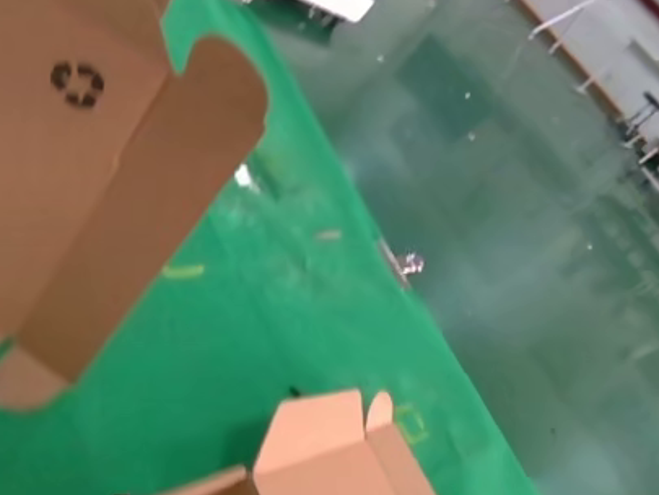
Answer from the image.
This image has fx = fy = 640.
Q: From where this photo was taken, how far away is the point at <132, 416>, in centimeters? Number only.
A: 45
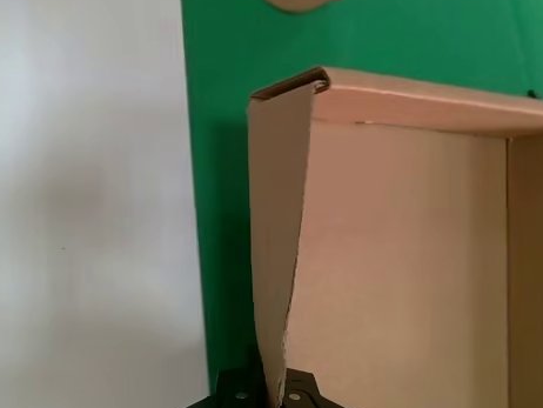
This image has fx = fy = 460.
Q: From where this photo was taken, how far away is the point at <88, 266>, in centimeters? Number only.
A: 20
